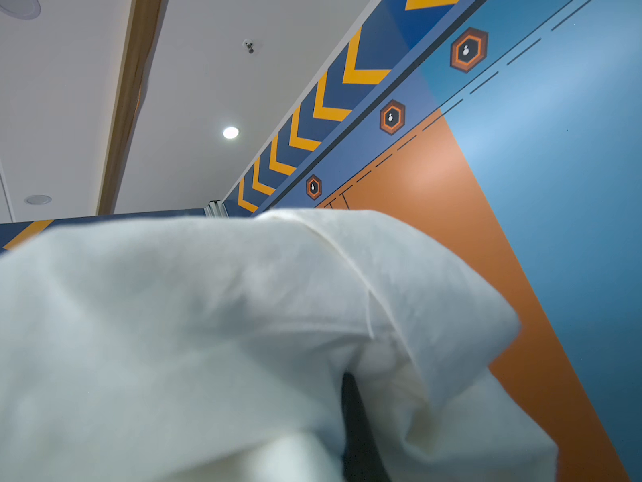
In this picture, how far from the camera is point column 368, row 78?
around 42.0 cm

Give the depth of point column 79, row 106 relative to the camera.
around 150.7 cm

Compared with point column 614, row 377, is point column 362, row 191 farther from the camera? Write 1 for yes and 0 for no.
1

